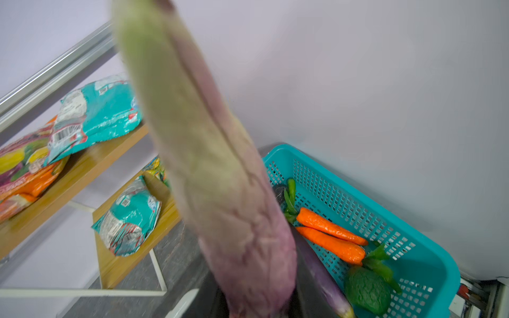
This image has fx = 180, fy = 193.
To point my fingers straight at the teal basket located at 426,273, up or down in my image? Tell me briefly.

I'd say down.

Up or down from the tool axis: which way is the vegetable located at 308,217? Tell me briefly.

It's down in the gripper's frame.

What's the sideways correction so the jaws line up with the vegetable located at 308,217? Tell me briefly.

Something like 11.7cm to the right.

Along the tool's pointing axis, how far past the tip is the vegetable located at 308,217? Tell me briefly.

The vegetable located at 308,217: 23.0cm.

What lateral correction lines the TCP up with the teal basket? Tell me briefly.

Just about 25.7cm to the right.

